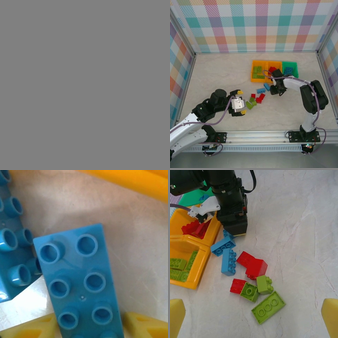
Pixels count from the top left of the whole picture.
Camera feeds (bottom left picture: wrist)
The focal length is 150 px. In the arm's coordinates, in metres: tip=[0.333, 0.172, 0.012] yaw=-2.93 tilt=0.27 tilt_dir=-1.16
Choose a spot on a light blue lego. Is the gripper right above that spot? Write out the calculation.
Light blue lego: at (79, 285)
Going straight down, the gripper lands at: (93, 319)
Gap right in the picture: about -0.005 m
Gap up in the picture: about 0.029 m
Picture right, in the arm's axes = (cos(yaw), sin(yaw)) = (cos(-2.93), sin(-2.93)) = (-0.978, -0.210)
Picture up, in the arm's axes = (-sin(yaw), cos(yaw)) = (0.210, -0.978)
Move = gap right * picture right + gap up * picture up = -0.005 * (-0.978, -0.210) + 0.029 * (0.210, -0.978) = (0.011, -0.027) m
Target = tip + move = (0.333, 0.172) + (0.011, -0.027) = (0.344, 0.145) m
Length of the move = sqrt(0.011^2 + (-0.027)^2) = 0.029 m
Lined up (within 0.02 m)? 0.029 >= 0.02, so no
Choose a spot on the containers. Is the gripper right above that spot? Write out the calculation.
Containers: at (154, 185)
Going straight down, the gripper lands at: (93, 319)
Gap right in the picture: about 0.022 m
Gap up in the picture: about 0.067 m
Picture right, in the arm's axes = (cos(yaw), sin(yaw)) = (cos(-2.93), sin(-2.93)) = (-0.978, -0.210)
Picture up, in the arm's axes = (-sin(yaw), cos(yaw)) = (0.210, -0.978)
Move = gap right * picture right + gap up * picture up = 0.022 * (-0.978, -0.210) + 0.067 * (0.210, -0.978) = (-0.007, -0.070) m
Target = tip + move = (0.333, 0.172) + (-0.007, -0.070) = (0.326, 0.102) m
Length of the move = sqrt((-0.007)^2 + (-0.070)^2) = 0.070 m
Lined up (within 0.02 m)? 0.070 >= 0.02, so no
